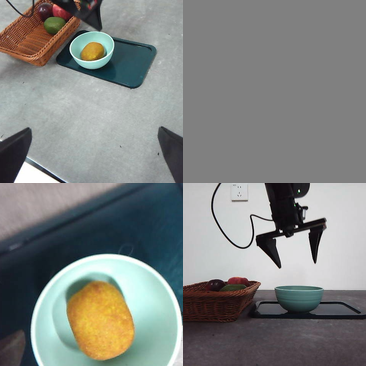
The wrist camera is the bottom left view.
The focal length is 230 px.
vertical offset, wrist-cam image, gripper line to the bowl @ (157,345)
5.8 cm down
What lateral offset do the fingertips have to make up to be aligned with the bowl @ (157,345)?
4.3 cm to the right
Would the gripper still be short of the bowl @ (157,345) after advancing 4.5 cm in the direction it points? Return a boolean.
true
